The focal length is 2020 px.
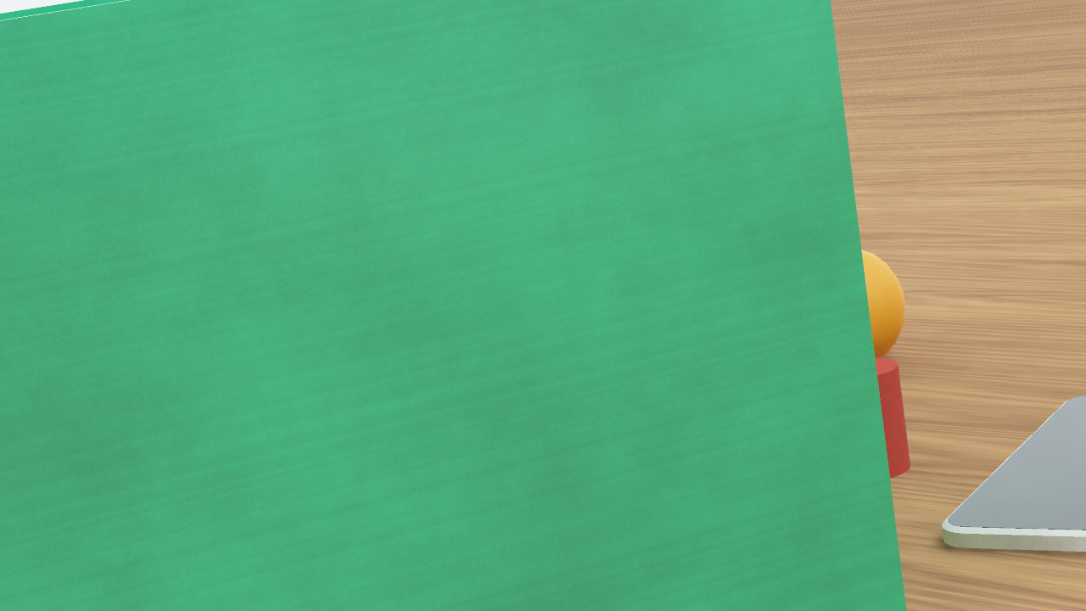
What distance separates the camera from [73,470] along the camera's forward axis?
0.484m

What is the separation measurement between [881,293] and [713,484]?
370 mm

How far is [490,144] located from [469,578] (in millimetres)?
113

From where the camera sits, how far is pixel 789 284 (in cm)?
55.8

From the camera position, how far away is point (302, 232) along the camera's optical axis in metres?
0.501

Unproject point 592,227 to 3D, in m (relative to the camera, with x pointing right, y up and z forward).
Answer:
(0.013, 0.021, 0.532)

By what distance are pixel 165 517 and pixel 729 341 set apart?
0.160 metres

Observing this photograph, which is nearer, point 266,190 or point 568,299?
point 266,190

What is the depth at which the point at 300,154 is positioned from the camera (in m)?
0.498

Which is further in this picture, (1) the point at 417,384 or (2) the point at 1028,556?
(2) the point at 1028,556

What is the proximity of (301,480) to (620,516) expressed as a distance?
0.091 meters

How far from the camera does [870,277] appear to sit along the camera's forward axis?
90.7 centimetres

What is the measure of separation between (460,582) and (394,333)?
0.069 m

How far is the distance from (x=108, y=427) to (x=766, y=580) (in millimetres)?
191

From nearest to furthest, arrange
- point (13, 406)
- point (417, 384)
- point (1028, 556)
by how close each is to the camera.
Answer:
point (13, 406), point (417, 384), point (1028, 556)

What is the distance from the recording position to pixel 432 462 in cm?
52.1

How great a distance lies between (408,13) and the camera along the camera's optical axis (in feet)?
1.657

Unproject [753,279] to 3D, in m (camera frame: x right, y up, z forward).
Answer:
(0.058, 0.007, 0.553)

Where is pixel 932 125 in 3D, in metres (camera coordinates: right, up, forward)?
(0.333, 0.154, 1.730)

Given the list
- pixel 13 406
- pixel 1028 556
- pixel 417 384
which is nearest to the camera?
pixel 13 406

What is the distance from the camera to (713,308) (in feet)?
1.802

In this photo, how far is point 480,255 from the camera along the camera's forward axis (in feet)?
1.707
